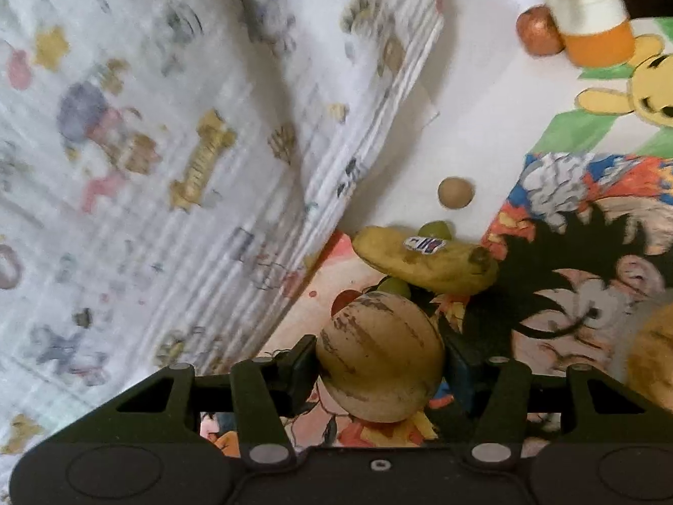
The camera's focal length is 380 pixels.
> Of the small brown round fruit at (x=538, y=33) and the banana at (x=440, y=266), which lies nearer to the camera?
the banana
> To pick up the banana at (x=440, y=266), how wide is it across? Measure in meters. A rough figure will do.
roughly 0.03m
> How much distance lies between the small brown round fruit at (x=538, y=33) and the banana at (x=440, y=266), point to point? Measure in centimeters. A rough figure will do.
roughly 31cm
